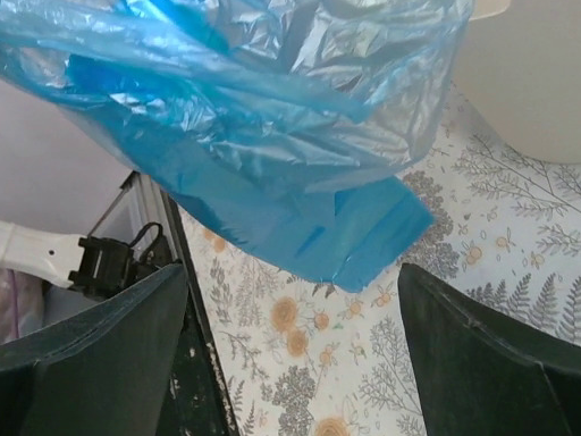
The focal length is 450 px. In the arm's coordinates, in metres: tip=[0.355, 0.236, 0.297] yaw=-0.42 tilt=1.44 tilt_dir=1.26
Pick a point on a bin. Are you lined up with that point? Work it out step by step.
Bin: at (569, 52)
Where the gripper would land if lowered straight down: (525, 384)
Error right in the picture ≈ 0.100 m
Error up in the picture ≈ 0.146 m
Picture right, in the arm's axes = (cos(yaw), sin(yaw)) = (cos(-0.42), sin(-0.42)) = (0.913, -0.408)
Picture up, in the arm's axes = (-sin(yaw), cos(yaw)) = (0.408, 0.913)
Move = error right × picture right + error up × picture up = 0.100 × (0.913, -0.408) + 0.146 × (0.408, 0.913) = (0.151, 0.092) m
Goal = tip + move = (0.355, 0.236) + (0.151, 0.092) = (0.506, 0.328) m
Distance to move = √(0.151² + 0.092²) = 0.177 m
Lined up (within 0.02 m)? 0.177 ≥ 0.02, so no
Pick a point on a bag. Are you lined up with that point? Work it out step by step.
Bag: at (263, 87)
Where the gripper would land if lowered straight down: (525, 384)
Error right in the picture ≈ 0.012 m (measured parallel to the ground, though from here the point appears left of the landing spot)
Error up in the picture ≈ 0.055 m
Picture right, in the arm's axes = (cos(yaw), sin(yaw)) = (cos(-0.42), sin(-0.42)) = (0.913, -0.408)
Picture up, in the arm's axes = (-sin(yaw), cos(yaw)) = (0.408, 0.913)
Move = error right × picture right + error up × picture up = 0.012 × (0.913, -0.408) + 0.055 × (0.408, 0.913) = (0.033, 0.045) m
Goal = tip + move = (0.355, 0.236) + (0.033, 0.045) = (0.388, 0.281) m
Distance to move = √(0.033² + 0.045²) = 0.056 m
Lined up (within 0.02 m)? 0.056 ≥ 0.02, so no
